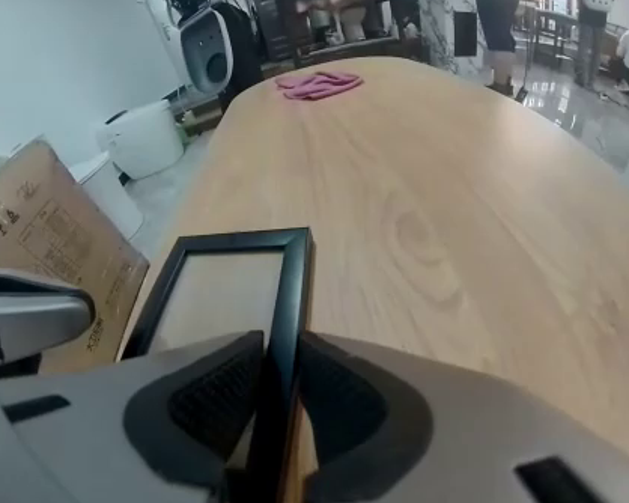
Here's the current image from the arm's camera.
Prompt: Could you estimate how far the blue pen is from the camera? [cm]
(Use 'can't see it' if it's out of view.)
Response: can't see it

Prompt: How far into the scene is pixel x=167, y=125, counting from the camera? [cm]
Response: 125.1 centimeters

